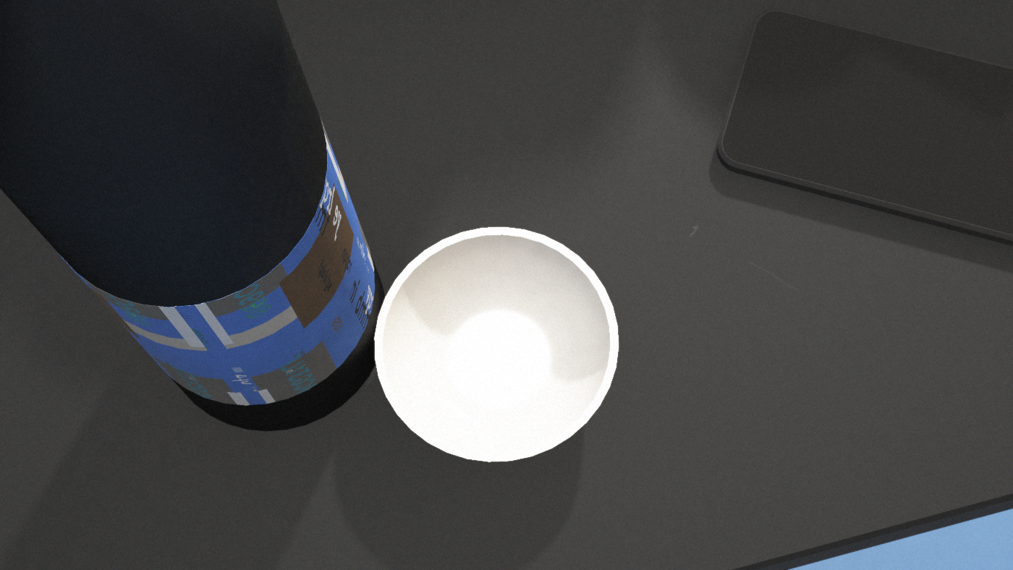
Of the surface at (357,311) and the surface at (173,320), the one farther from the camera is the surface at (357,311).
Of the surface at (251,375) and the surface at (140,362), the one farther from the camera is the surface at (140,362).
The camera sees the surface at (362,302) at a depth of 588 mm.
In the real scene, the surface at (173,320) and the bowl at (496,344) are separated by 167 mm, point to point.
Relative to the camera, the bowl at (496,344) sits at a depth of 638 mm.
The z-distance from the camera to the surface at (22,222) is 667 mm.
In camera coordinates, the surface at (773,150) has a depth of 653 mm.
